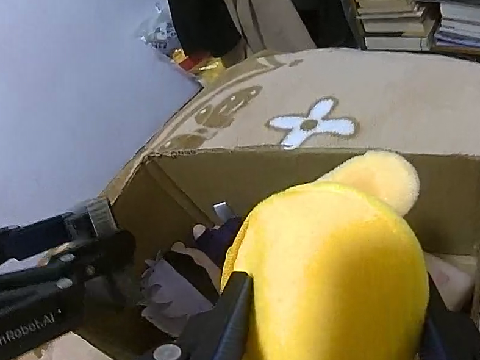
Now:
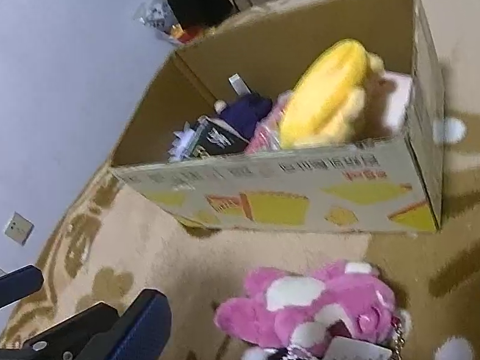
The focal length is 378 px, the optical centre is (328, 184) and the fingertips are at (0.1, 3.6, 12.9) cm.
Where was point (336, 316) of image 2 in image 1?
out of view
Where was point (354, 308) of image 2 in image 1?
out of view
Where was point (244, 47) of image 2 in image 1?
[238, 170]
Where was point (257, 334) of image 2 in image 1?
out of view
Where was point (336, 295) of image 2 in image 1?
out of view
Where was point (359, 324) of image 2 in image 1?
out of view
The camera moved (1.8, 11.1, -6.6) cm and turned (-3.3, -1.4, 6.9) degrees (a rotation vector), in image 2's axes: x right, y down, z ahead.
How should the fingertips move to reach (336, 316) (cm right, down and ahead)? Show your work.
In image 1: out of view, so can't triangulate
Estimated depth ≈ 20.4 cm
Right of the camera ≈ 0.5 cm
Down from the camera ≈ 7.4 cm
Offset = (right, down, depth) - fingertips = (0.5, 7.4, 20.4) - (0.1, 3.6, 12.9) = (0.4, 3.8, 7.5) cm
Between the fingers? no
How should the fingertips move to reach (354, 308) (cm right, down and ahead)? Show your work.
In image 1: out of view, so can't triangulate
Estimated depth ≈ 20.5 cm
Right of the camera ≈ 1.5 cm
Down from the camera ≈ 7.0 cm
Offset = (right, down, depth) - fingertips = (1.5, 7.0, 20.5) - (0.1, 3.6, 12.9) = (1.4, 3.4, 7.6) cm
Between the fingers? no
